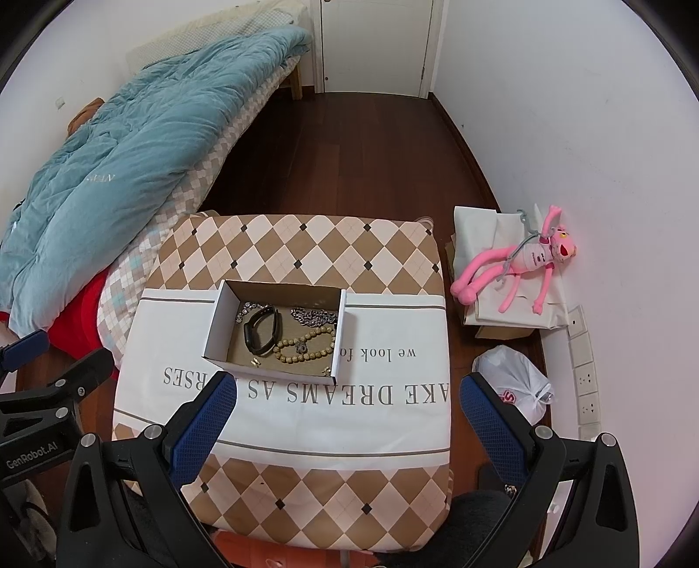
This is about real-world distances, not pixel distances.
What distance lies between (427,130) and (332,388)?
5.735 ft

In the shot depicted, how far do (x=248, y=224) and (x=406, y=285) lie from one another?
0.33 meters

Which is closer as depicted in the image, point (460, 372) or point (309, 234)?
point (309, 234)

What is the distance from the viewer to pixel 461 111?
50.09 inches

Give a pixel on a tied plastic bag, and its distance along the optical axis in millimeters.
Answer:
(515,383), 641 millimeters

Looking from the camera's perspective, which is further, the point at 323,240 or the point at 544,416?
the point at 544,416

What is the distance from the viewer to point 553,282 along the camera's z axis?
66.5cm

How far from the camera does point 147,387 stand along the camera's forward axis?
35.3 cm

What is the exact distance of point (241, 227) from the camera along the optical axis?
0.50 m

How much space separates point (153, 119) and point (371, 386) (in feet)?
3.56

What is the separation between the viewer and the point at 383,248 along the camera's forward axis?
47.8 centimetres

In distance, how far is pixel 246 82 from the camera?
705 millimetres

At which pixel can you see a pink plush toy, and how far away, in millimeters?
(520, 266), 717 millimeters

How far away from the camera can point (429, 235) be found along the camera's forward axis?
1.626 feet

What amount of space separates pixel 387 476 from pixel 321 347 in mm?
215

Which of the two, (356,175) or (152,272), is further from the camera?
(356,175)

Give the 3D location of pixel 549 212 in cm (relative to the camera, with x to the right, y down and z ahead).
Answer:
(63.8, -26.7, 64.0)

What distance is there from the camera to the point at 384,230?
0.50 m

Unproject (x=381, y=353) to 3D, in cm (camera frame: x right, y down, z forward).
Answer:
(5.1, 8.4, 39.4)
